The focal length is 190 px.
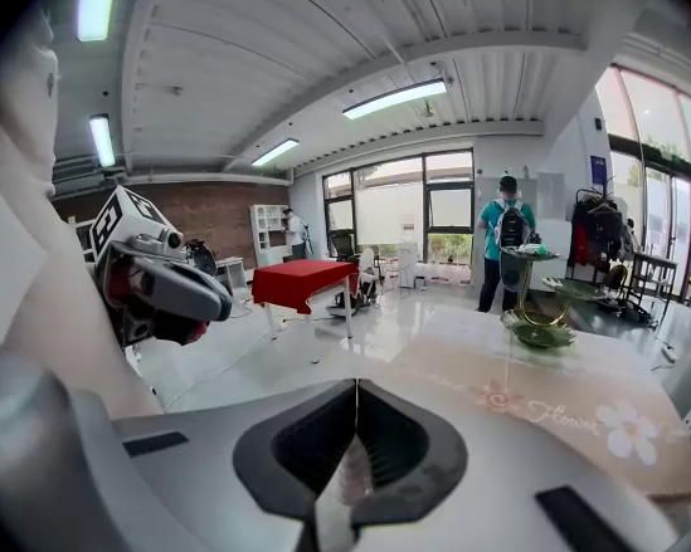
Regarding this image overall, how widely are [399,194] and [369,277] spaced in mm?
2183

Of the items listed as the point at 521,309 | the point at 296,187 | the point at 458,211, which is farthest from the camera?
the point at 296,187

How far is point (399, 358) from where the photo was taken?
44.0 cm

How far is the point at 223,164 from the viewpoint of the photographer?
3539 mm

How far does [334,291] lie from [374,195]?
318.6 centimetres

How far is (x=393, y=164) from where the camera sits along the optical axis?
12.133 ft

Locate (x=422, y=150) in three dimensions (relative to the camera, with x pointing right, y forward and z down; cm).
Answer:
(141.8, 314.5, -243.0)

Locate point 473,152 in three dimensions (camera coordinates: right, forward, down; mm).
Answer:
(2101, 2524, -2121)

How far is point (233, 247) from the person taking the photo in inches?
167.49

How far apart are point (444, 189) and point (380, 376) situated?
383.6 cm

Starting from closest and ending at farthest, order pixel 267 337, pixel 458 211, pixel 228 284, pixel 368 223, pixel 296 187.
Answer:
pixel 267 337, pixel 458 211, pixel 228 284, pixel 368 223, pixel 296 187

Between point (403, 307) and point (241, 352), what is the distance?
2.119m

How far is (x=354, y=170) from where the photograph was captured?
427.8 cm

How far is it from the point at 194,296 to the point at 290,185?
19.172 ft

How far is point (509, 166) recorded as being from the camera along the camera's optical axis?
7.244 feet

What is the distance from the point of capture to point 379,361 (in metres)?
1.528

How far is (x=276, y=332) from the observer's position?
2.153m

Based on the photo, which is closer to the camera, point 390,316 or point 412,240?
point 390,316

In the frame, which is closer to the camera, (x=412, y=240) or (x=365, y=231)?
(x=412, y=240)

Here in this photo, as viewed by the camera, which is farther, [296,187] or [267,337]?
[296,187]

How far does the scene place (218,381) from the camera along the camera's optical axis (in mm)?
1346

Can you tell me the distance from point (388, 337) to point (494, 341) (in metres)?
1.520

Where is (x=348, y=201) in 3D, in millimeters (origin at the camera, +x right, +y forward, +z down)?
(48, 4581, -1834)
